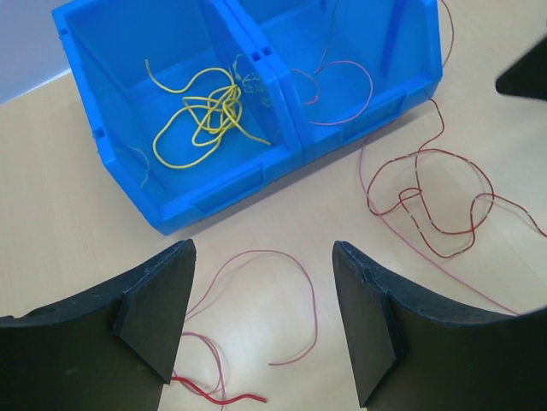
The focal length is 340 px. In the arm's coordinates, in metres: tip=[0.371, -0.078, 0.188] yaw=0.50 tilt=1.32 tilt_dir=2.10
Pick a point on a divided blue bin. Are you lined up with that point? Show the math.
Divided blue bin: at (257, 38)
Spot straight below the gripper: (296, 306)
Gap right in the image ≈ -0.015 m
Gap up in the image ≈ 0.203 m
Image right, in the arm's axes = (cos(yaw), sin(yaw)) = (cos(0.50), sin(0.50)) = (0.878, 0.479)
Image up, in the arm's axes = (-sin(yaw), cos(yaw)) = (-0.479, 0.878)
Move = gap right × image right + gap up × image up = -0.015 × (0.878, 0.479) + 0.203 × (-0.479, 0.878) = (-0.110, 0.171) m
Goal = tip + move = (0.371, -0.078) + (-0.110, 0.171) = (0.261, 0.093) m
Length of the move = √((-0.110)² + 0.171²) = 0.203 m
Lined up (within 0.02 m)? 0.203 ≥ 0.02, so no
